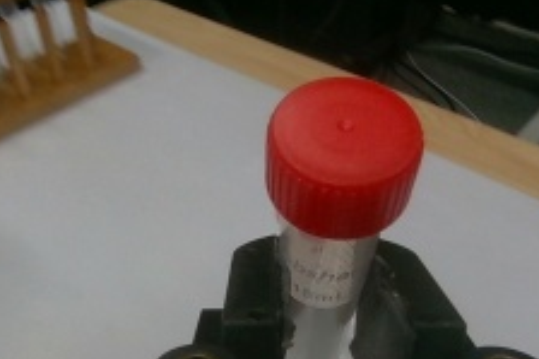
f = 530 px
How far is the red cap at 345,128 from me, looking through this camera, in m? 0.063 m
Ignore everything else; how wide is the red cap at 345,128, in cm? 1.8 cm
